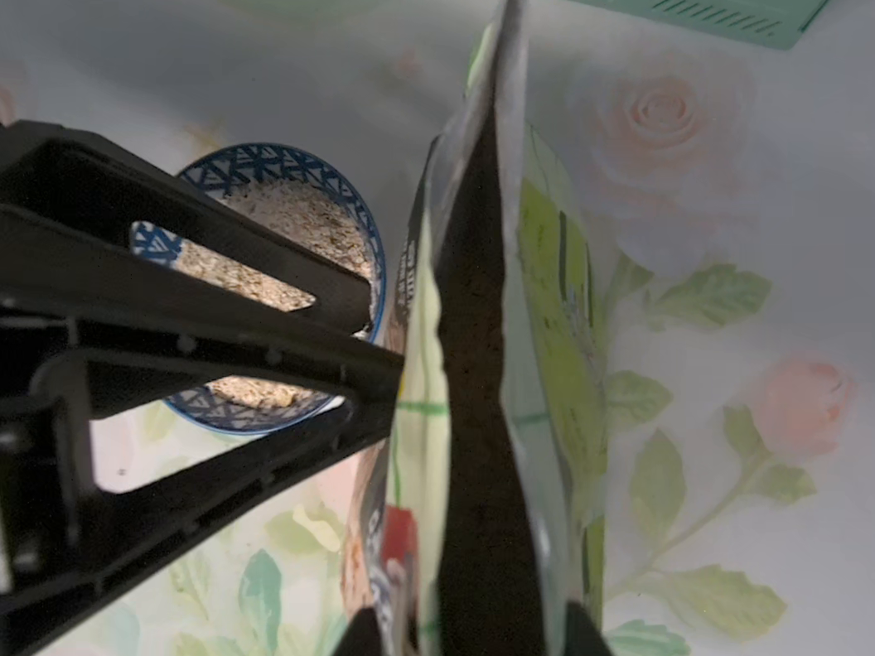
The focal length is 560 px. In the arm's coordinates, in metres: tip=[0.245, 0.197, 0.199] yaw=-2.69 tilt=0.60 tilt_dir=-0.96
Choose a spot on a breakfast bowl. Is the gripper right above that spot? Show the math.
Breakfast bowl: at (275, 161)
Going straight down, the gripper lands at: (458, 626)
Error right in the picture ≈ -0.101 m
Error up in the picture ≈ 0.133 m
Picture right, in the arm's axes = (cos(yaw), sin(yaw)) = (cos(-2.69), sin(-2.69)) = (-0.900, -0.436)
Picture up, in the arm's axes = (-sin(yaw), cos(yaw)) = (0.436, -0.900)
Move = error right · picture right + error up · picture up = -0.101 · (-0.900, -0.436) + 0.133 · (0.436, -0.900) = (0.149, -0.076) m
Goal = tip + move = (0.245, 0.197) + (0.149, -0.076) = (0.394, 0.121) m
Length of the move = √(0.149² + (-0.076)²) = 0.167 m
Lined up (within 0.02 m)? 0.167 ≥ 0.02, so no
